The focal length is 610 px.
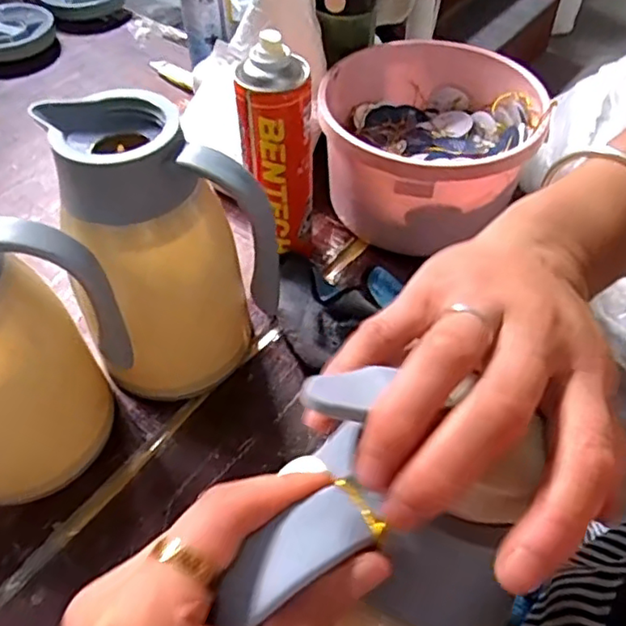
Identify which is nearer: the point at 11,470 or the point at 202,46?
the point at 11,470

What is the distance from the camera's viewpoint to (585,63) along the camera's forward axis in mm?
2271

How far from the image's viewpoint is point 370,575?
0.199 meters

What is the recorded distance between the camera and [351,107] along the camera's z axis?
0.702m

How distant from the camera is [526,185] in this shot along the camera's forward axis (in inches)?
28.98

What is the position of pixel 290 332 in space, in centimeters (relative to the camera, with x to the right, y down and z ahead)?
(-2.0, 1.7, 56.2)

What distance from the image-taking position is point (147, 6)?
5.373ft

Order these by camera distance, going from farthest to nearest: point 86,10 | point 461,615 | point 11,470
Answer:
1. point 86,10
2. point 11,470
3. point 461,615

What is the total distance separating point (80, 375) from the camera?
1.571 ft

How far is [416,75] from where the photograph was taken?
27.25 inches

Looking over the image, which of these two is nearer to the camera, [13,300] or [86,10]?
[13,300]

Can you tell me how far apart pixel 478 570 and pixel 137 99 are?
1.203ft

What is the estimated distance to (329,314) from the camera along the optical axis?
57.9 cm

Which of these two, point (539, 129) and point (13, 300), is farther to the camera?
point (539, 129)

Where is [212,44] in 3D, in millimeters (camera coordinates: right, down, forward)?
(-136, -363, 825)

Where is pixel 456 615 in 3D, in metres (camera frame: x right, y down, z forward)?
(0.052, 0.109, 0.220)

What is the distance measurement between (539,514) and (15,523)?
0.426m

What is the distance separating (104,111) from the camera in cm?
42.7

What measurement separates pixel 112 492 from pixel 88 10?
84.1 cm

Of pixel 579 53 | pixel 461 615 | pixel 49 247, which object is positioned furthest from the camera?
pixel 579 53

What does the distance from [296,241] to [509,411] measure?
0.447 meters

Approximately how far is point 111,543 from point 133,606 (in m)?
0.314

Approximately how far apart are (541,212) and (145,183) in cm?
24.0
